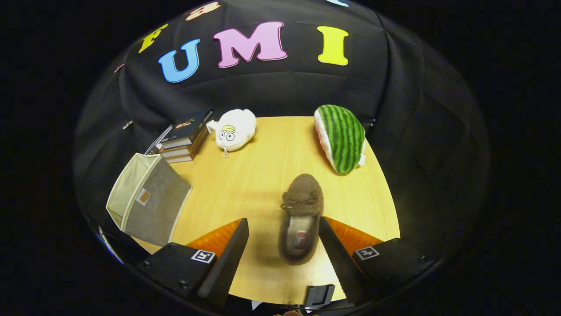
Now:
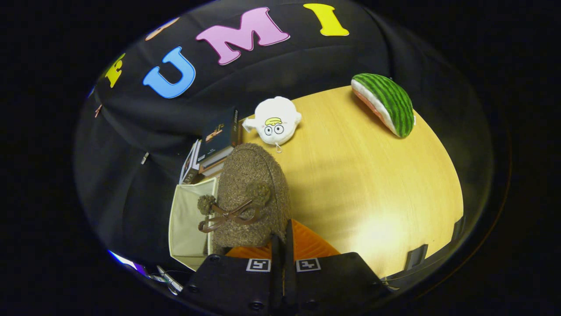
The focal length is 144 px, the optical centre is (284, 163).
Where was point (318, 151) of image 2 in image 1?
[254, 166]
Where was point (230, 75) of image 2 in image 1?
[222, 78]
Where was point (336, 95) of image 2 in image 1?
[302, 121]
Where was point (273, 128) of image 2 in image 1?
[226, 134]
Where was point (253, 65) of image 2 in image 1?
[243, 75]
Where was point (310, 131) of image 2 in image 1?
[259, 147]
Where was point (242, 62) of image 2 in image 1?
[236, 70]
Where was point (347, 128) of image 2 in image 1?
[292, 152]
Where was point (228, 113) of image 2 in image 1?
[203, 112]
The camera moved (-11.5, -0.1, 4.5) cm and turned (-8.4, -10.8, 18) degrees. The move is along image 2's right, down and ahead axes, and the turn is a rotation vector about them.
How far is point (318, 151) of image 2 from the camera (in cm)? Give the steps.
In image 1: (254, 166)
Lens distortion: small
With the camera's turn undone = (254, 166) rotated by (8.4, 10.8, -18) degrees = (280, 150)
Disparity in x = 280 − 318 = -38 px
Pixels from centre = 280 − 284 = -4 px
Depth = (focal length × move right − pixels from centre × move ahead) ÷ disparity = (144 × (-11.5) − (-4) × 4.5) ÷ (-38) = (-1656 − (-18)) ÷ (-38) = -1638 ÷ (-38) = 43.1 cm
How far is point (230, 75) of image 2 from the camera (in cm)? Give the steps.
In image 1: (222, 78)
Lens distortion: too large to triangulate
Depth by eye ≈ 54.0 cm
